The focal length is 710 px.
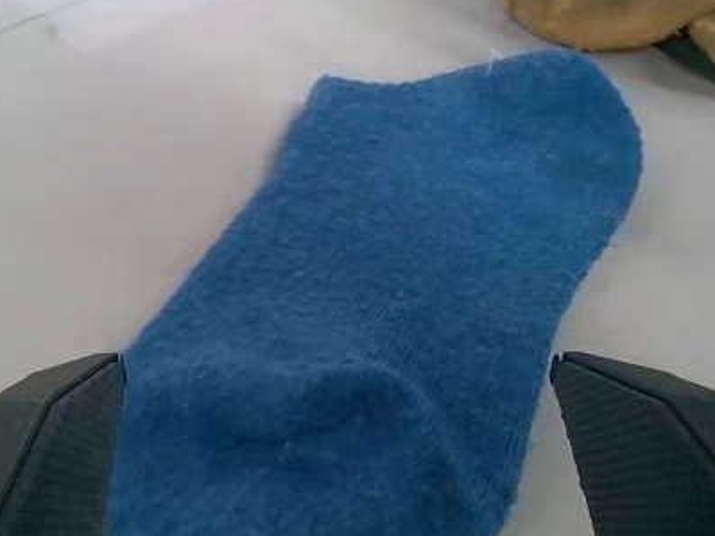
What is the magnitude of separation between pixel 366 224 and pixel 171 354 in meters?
0.062

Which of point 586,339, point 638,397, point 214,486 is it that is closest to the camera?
point 638,397

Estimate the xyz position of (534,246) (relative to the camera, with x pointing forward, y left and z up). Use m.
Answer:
(0.179, -0.043, 0.005)

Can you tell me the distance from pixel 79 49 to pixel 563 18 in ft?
0.542

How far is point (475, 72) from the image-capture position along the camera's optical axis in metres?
0.231

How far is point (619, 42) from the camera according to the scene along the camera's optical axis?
0.254 metres

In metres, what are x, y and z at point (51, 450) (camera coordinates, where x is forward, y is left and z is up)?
(0.068, 0.031, -0.019)

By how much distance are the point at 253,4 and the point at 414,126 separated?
0.091 m

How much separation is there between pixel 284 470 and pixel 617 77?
18.6 centimetres

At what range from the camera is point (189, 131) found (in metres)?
0.202

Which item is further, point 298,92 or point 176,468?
point 298,92

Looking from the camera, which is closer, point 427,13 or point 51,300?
point 51,300

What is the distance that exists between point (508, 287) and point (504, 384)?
2.9 cm

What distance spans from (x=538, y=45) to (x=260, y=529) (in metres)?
0.202

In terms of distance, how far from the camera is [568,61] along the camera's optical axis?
22.5 centimetres

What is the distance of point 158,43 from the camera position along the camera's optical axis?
23.5 centimetres

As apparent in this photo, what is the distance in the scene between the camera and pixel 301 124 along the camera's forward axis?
0.678 feet

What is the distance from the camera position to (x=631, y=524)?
0.083 meters

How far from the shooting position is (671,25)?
254 mm

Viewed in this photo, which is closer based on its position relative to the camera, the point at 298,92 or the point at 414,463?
the point at 414,463

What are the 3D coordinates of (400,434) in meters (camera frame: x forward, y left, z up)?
(0.131, -0.008, -0.031)

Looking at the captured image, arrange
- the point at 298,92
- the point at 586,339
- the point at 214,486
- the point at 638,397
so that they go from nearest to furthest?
the point at 638,397
the point at 214,486
the point at 586,339
the point at 298,92

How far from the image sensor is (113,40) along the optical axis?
0.235 meters
